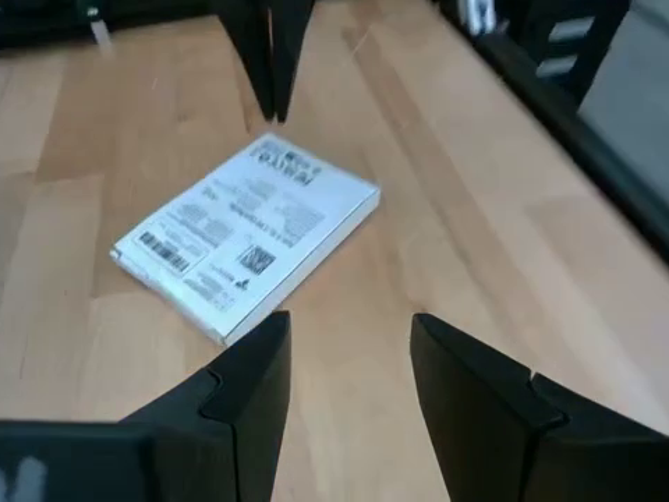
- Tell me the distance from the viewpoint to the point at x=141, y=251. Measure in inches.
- Maybe 8.9 inches.
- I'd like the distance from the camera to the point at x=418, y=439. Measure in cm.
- Looks like 17.8 centimetres.
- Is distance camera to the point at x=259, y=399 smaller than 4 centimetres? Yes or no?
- no
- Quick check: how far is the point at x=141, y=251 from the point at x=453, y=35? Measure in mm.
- My estimate is 316 millimetres.
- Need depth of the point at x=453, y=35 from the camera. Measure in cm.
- I'd estimate 38.9 centimetres.
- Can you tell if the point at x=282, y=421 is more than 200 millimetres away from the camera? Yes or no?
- no
